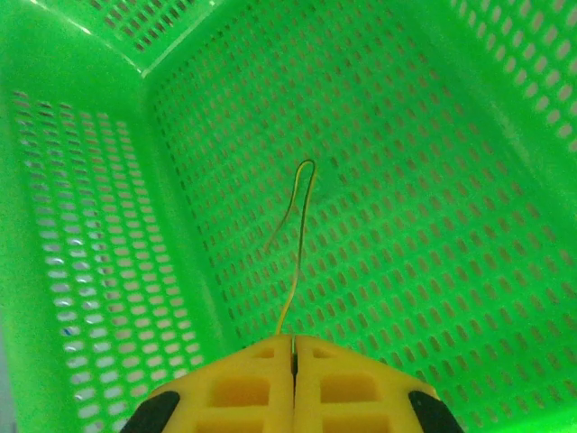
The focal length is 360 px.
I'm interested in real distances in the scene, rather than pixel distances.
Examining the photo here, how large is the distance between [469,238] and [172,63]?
0.224m

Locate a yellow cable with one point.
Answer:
(300, 244)

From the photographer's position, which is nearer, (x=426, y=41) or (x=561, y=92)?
(x=561, y=92)

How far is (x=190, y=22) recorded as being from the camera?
235 millimetres

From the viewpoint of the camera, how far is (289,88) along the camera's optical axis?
0.214 meters

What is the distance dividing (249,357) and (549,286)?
0.454ft

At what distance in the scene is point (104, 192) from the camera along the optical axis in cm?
21.0

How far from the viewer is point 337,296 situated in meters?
0.187

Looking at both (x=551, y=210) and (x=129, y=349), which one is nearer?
(x=551, y=210)

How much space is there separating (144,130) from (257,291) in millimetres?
143

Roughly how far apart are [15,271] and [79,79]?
128mm

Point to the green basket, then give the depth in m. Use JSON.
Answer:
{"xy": [108, 225], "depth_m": 0.203}

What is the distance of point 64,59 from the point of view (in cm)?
21.5

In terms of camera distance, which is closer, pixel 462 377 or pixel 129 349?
pixel 462 377

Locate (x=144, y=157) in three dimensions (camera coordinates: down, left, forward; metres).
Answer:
(-0.044, 0.100, 0.245)

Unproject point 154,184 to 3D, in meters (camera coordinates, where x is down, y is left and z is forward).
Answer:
(-0.024, 0.091, 0.241)

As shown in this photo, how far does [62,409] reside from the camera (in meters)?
0.146

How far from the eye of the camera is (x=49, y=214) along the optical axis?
183 mm

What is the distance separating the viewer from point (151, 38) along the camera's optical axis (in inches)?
9.33
